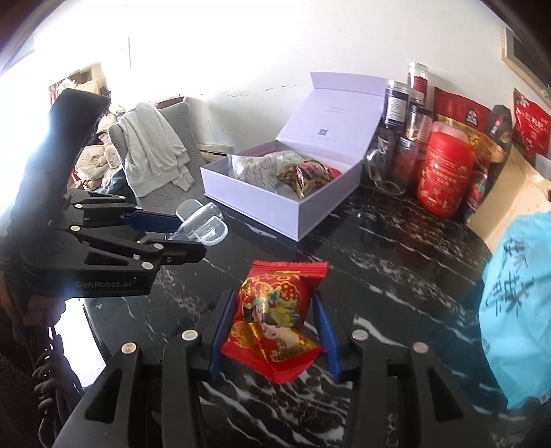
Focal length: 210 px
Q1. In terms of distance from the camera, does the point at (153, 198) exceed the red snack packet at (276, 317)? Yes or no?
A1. Yes

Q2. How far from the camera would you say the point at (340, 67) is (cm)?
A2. The depth is 47.1cm.

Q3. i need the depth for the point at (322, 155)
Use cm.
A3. Estimated at 42.7cm.

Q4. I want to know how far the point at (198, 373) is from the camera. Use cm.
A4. I'd say 6.2cm.

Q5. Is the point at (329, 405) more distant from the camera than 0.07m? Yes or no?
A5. Yes

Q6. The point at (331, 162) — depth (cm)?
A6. It's roughly 42.2cm from the lens.

